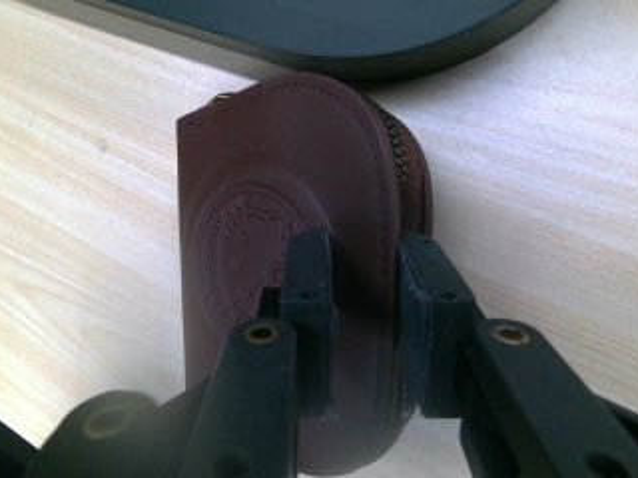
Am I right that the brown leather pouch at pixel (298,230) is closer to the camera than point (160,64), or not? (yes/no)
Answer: yes
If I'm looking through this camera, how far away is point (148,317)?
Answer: about 18.1cm
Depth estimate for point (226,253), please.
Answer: about 12.3cm
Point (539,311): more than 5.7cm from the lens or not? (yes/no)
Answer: yes
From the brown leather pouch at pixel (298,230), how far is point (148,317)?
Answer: about 10.8cm
